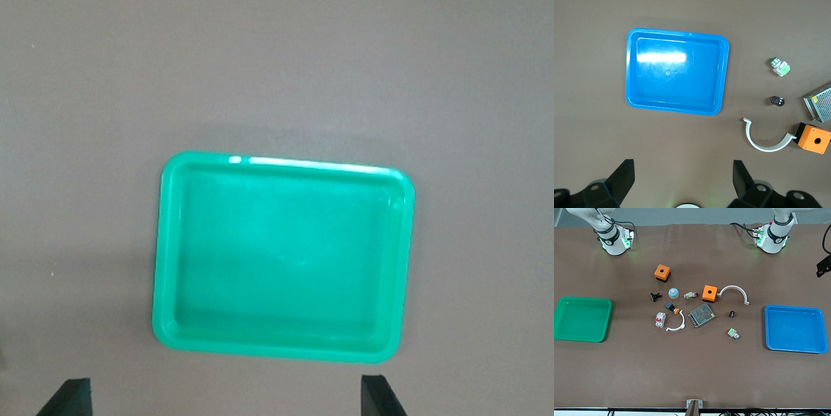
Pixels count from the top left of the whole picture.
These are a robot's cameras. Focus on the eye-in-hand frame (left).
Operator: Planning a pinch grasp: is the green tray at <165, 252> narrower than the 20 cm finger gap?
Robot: No
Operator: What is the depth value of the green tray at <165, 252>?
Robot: 60.6 cm
